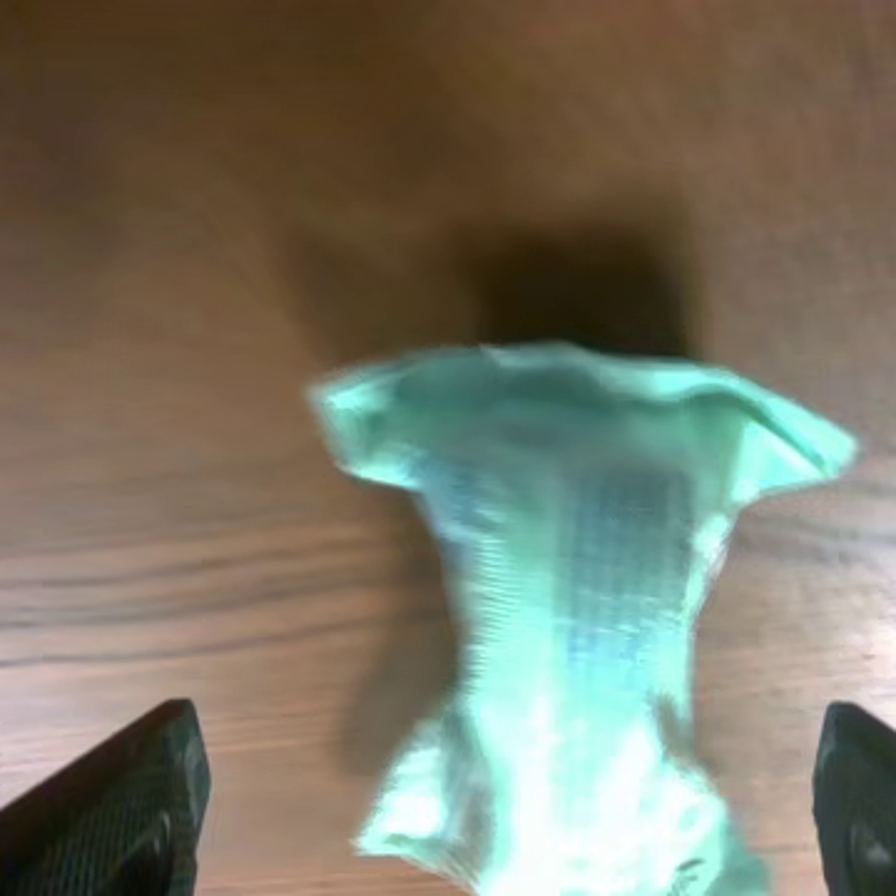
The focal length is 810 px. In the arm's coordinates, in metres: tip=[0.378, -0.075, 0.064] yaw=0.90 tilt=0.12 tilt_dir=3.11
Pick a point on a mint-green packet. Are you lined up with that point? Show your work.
Mint-green packet: pixel (583, 459)
Where the gripper would land: (527, 611)
Gap right in the image ≈ 0.008 m
Gap up in the image ≈ 0.023 m
Image right, in the arm's axes = (cos(yaw), sin(yaw)) = (cos(0.90), sin(0.90)) = (0.622, 0.783)
Image up, in the arm's axes = (-sin(yaw), cos(yaw)) = (-0.783, 0.622)
Move = gap right × image right + gap up × image up = 0.008 × (0.622, 0.783) + 0.023 × (-0.783, 0.622) = (-0.013, 0.021) m
New position = tip + move = (0.378, -0.075) + (-0.013, 0.021) = (0.365, -0.054) m
Length of the move = √((-0.013)² + 0.021²) = 0.025 m
Lined up (within 0.02 m)? 0.025 ≥ 0.02, so no
